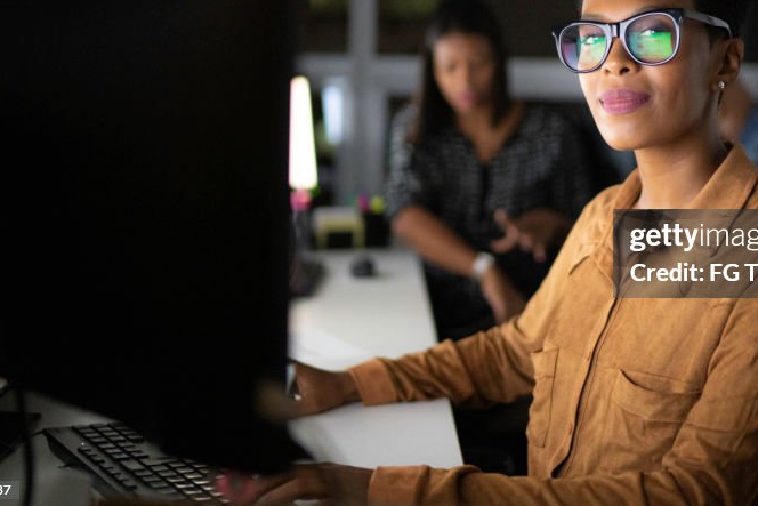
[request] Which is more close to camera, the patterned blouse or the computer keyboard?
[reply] It looks like the computer keyboard is nearer.
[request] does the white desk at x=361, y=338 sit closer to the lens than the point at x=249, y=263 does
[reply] No.
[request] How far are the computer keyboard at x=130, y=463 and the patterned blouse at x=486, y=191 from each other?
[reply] roughly 1.15 m
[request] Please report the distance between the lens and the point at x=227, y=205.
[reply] About 1.05 m from the camera.
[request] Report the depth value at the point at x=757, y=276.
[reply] The depth is 1.28 m.
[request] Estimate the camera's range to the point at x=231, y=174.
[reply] About 1.04 m from the camera.
